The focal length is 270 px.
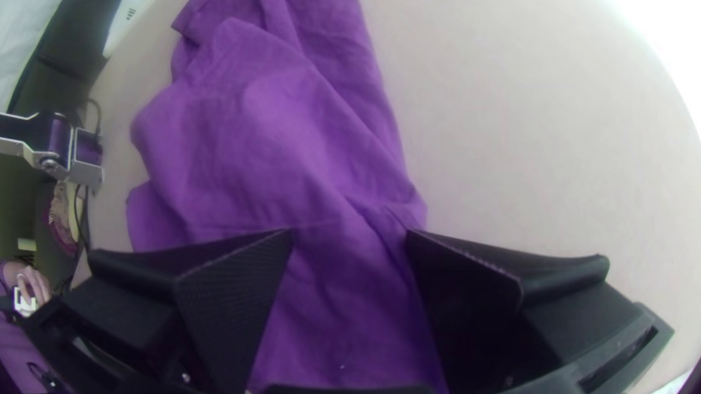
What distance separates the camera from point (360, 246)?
123 mm

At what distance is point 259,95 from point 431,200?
0.388 ft

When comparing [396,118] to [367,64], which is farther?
[396,118]

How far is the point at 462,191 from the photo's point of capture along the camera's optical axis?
0.486 ft

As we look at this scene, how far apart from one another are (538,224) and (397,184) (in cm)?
9.5

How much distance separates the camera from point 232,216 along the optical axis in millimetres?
139

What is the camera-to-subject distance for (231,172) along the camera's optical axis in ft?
0.45

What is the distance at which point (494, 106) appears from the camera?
0.474ft

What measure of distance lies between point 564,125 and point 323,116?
15.8cm

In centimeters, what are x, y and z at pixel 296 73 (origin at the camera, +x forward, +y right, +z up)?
(14.5, -3.3, 7.4)

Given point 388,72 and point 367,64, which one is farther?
point 388,72

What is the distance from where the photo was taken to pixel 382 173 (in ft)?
0.43

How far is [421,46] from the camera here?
16.0cm

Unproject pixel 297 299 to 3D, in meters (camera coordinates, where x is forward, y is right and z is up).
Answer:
(0.140, -0.029, -0.058)

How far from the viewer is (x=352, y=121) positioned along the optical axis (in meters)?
0.14

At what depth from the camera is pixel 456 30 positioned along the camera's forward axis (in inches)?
6.03

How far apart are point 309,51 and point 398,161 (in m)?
0.09

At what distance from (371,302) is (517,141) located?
0.419 ft

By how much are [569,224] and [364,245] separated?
0.13m

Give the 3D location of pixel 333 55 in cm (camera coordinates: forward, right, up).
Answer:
(14.6, -1.0, 8.6)
